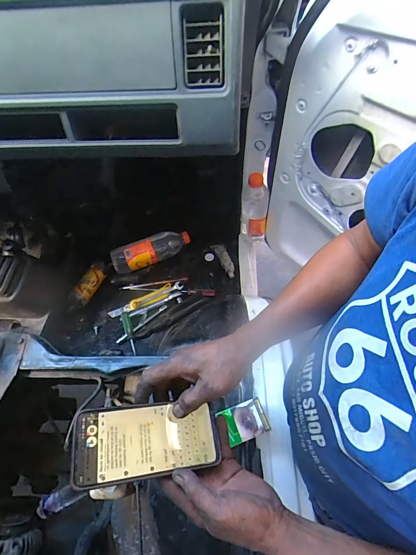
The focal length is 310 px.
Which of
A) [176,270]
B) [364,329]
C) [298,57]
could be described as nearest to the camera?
[364,329]

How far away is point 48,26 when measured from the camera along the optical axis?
0.381 metres

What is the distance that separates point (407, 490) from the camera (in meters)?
0.247

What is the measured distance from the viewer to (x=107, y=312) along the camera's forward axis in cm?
91.5

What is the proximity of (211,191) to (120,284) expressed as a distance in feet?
1.264

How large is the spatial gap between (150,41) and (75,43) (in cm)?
9.7

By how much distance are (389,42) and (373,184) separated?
0.800ft

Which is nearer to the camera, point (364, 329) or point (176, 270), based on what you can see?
point (364, 329)

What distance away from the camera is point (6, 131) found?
0.460 meters

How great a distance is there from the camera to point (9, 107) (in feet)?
1.408

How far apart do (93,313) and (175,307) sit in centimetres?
24.6

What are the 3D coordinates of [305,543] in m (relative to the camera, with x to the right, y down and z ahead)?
(0.097, 0.267, 0.315)

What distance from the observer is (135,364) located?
0.615 meters

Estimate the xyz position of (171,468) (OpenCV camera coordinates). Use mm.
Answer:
(-42, 216, 355)

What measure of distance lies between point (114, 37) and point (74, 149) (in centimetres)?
15.6

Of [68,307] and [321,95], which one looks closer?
[321,95]

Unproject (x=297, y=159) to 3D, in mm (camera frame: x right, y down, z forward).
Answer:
(197, -261, 691)

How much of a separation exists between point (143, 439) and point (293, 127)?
626 millimetres

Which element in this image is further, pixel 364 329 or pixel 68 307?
pixel 68 307

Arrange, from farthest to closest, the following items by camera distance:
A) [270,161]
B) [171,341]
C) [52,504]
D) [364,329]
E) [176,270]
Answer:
[52,504] → [176,270] → [270,161] → [171,341] → [364,329]

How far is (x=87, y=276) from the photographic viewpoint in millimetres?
921

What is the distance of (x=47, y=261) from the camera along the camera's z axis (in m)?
0.903

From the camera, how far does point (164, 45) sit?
386 millimetres
